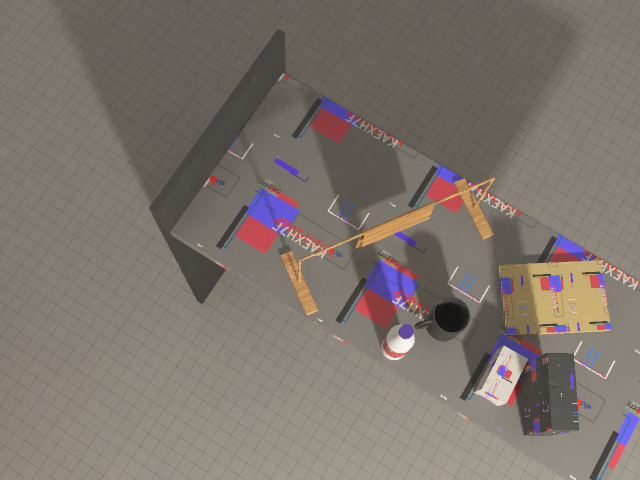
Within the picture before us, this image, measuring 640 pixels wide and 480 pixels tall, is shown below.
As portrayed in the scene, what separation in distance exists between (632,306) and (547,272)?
0.221 metres

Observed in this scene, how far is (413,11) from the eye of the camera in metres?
3.197

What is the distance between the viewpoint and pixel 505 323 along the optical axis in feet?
6.668

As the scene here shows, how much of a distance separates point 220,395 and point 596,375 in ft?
4.150

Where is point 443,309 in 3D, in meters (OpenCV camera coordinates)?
(0.295, 0.166, 2.035)

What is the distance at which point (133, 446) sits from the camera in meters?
2.737

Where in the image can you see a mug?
(446, 318)

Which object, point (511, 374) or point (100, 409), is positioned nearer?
point (511, 374)

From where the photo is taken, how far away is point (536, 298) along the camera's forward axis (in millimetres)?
2037

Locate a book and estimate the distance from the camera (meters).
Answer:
(553, 298), 2.038 meters

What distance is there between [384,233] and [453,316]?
0.956 ft

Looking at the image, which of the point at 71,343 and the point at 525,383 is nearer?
the point at 525,383

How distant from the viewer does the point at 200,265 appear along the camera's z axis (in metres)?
2.541

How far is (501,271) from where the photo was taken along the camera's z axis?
2.052 meters

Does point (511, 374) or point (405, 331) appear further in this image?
point (511, 374)

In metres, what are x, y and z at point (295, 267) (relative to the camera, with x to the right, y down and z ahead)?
(-0.059, 0.066, 2.043)

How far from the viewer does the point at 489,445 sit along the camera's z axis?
2.774 m

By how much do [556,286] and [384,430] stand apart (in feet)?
3.144

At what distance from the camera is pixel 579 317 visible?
6.653 feet
